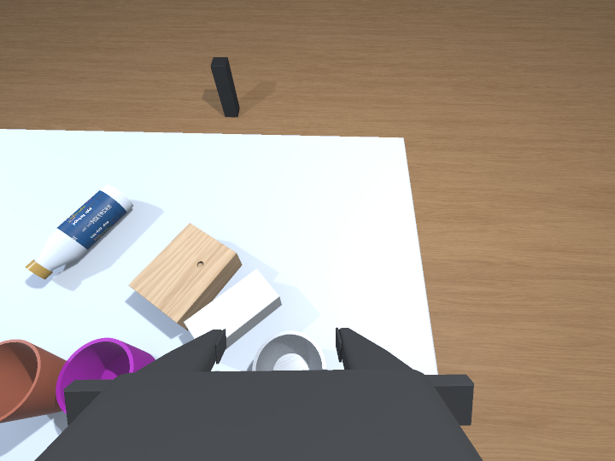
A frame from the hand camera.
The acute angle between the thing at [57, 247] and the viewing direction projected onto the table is 32 deg.
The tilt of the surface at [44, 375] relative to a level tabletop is 83 deg.
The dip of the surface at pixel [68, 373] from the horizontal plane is 89 deg.
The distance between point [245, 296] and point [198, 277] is 2.8 inches.
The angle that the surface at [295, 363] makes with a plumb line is 90 deg.
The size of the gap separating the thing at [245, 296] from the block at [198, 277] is 0.2 inches.
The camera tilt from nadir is 30 deg.
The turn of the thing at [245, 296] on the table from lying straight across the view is 40 deg.
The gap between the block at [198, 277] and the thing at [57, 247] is 4.5 inches.
